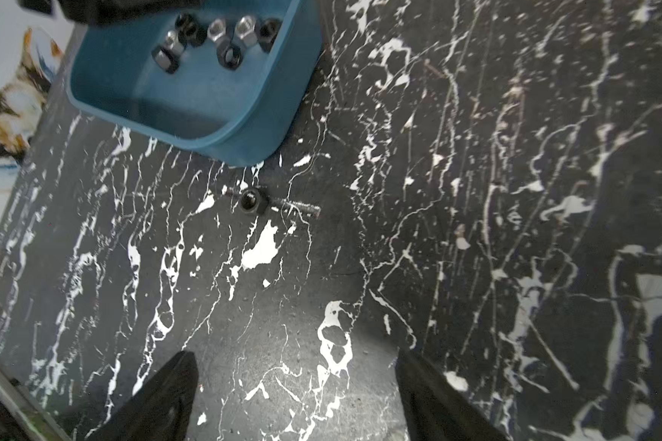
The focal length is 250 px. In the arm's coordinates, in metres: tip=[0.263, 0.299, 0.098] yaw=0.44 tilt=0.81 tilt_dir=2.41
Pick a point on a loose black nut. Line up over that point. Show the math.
Loose black nut: at (251, 201)
Where the gripper would land: (346, 333)
Error right in the picture ≈ -0.075 m
Error up in the picture ≈ 0.094 m
Picture right, in the arm's axes = (cos(yaw), sin(yaw)) = (cos(0.44), sin(0.44)) = (0.905, 0.426)
Picture up, in the arm's axes = (-sin(yaw), cos(yaw)) = (-0.426, 0.905)
Move = error right * picture right + error up * picture up = -0.075 * (0.905, 0.426) + 0.094 * (-0.426, 0.905) = (-0.108, 0.053) m
New position = tip + move = (0.263, 0.299) + (-0.108, 0.053) = (0.155, 0.352) m
Length of the move = sqrt((-0.108)^2 + 0.053^2) = 0.120 m
Lined up to begin with (within 0.02 m)? 0.120 >= 0.02, so no
